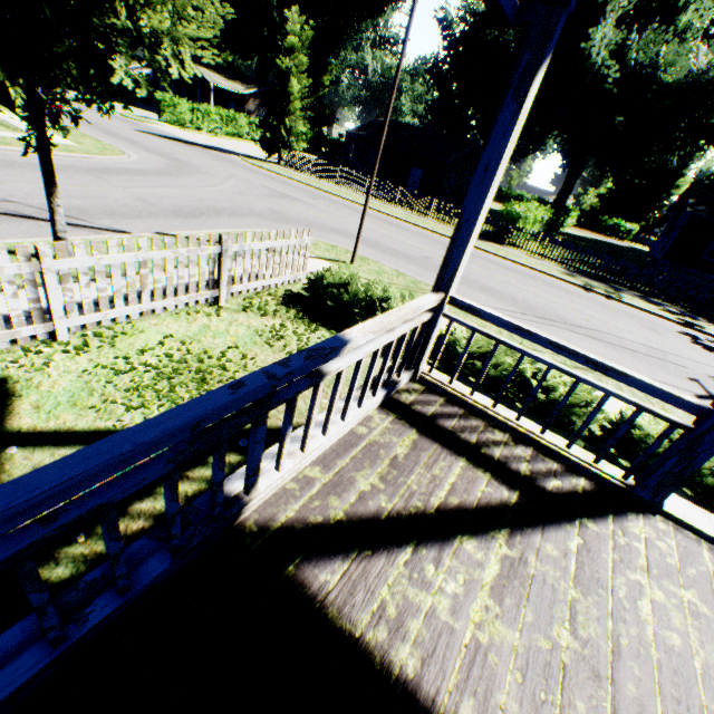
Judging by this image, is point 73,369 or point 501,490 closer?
point 501,490

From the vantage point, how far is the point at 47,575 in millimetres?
2611

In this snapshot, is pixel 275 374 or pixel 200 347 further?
pixel 200 347

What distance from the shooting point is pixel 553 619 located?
7.30ft

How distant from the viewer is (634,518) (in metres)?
3.15

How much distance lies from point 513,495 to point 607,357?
828 centimetres

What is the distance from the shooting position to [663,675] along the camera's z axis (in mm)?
2105

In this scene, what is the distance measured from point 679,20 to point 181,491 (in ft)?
149

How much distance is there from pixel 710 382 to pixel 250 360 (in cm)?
1192

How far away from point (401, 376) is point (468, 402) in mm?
800

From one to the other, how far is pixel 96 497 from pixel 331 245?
36.3 feet

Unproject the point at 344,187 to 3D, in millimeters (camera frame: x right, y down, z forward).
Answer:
(-928, -12221, 25812)

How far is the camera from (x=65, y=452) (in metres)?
3.45

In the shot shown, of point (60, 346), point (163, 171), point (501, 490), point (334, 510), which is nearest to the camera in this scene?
point (334, 510)

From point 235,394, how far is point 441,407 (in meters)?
2.68

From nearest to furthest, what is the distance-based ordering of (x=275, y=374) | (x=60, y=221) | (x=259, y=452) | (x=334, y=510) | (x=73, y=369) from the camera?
(x=275, y=374), (x=259, y=452), (x=334, y=510), (x=73, y=369), (x=60, y=221)

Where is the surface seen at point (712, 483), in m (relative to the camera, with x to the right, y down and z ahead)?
(4.64, 1.65, 4.66)

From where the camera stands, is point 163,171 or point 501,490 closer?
point 501,490

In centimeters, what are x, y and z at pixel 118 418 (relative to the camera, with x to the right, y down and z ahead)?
(-262, 68, 393)

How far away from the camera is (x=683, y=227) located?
26000 millimetres

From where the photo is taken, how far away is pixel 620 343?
1062cm

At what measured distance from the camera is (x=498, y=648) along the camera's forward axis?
2014mm

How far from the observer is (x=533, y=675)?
1945 millimetres
